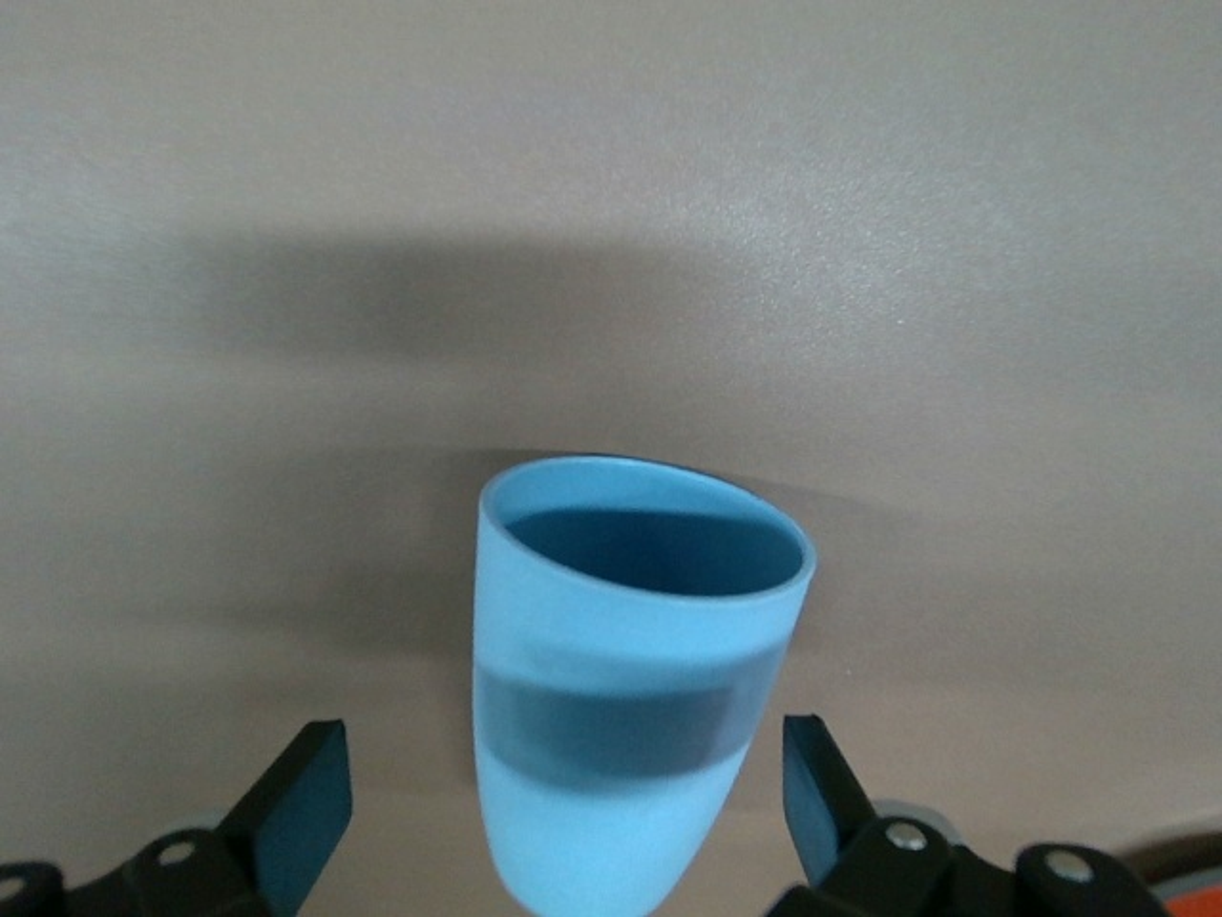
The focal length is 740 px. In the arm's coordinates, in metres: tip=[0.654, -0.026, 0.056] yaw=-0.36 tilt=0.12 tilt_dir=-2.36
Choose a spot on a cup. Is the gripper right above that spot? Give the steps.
Cup: pixel (631, 669)
Going straight down, the gripper lands at: (566, 730)
Error right in the image ≈ 0.015 m
Error up in the image ≈ 0.022 m
Image right, in the arm's axes = (cos(yaw), sin(yaw)) = (cos(-0.36), sin(-0.36)) = (0.936, -0.352)
Image up, in the arm's axes = (-sin(yaw), cos(yaw)) = (0.352, 0.936)
Move = error right × image right + error up × image up = 0.015 × (0.936, -0.352) + 0.022 × (0.352, 0.936) = (0.022, 0.015) m
New position = tip + move = (0.654, -0.026) + (0.022, 0.015) = (0.676, -0.011) m
Length of the move = √(0.022² + 0.015²) = 0.027 m
Lined up (within 0.02 m)? 0.027 ≥ 0.02, so no
